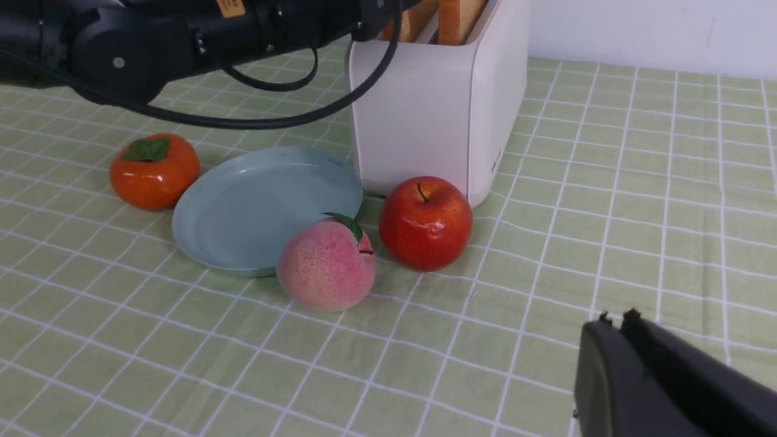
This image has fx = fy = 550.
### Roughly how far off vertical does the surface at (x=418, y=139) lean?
approximately 2 degrees

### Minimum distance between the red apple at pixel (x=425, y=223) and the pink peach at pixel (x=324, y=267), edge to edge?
approximately 0.012 meters

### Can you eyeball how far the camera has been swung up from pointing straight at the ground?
approximately 49 degrees

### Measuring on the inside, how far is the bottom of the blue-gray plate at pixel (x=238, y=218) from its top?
approximately 0.016 meters

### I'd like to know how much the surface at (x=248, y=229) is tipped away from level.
approximately 1 degree

